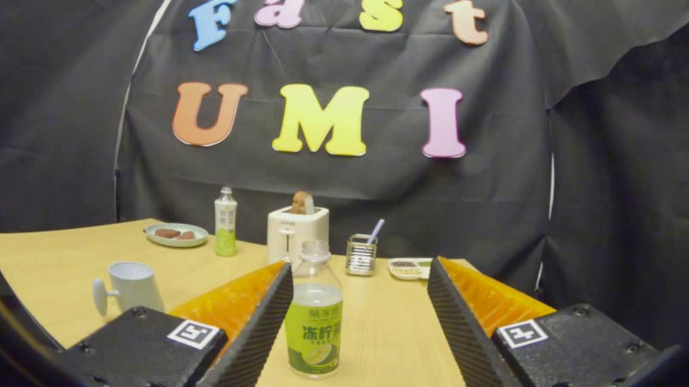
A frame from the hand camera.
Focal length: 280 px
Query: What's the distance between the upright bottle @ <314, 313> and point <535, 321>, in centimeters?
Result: 20.6 cm
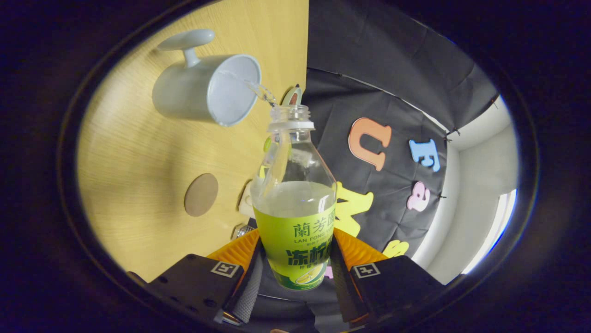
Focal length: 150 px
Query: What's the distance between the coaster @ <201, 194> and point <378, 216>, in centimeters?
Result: 89.5 cm
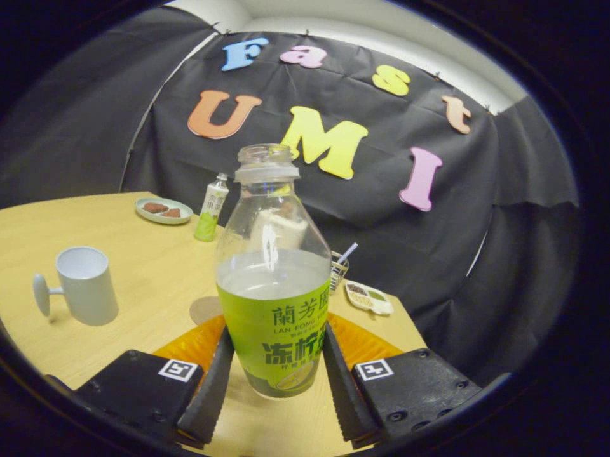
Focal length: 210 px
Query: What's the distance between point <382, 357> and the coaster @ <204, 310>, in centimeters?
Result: 30.4 cm
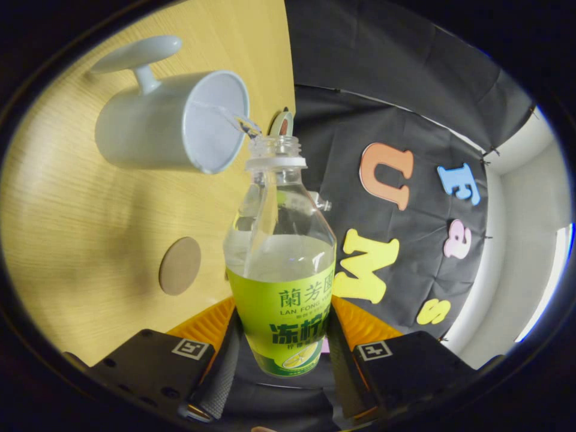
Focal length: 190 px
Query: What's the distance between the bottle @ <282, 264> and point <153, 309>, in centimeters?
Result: 29.9 cm
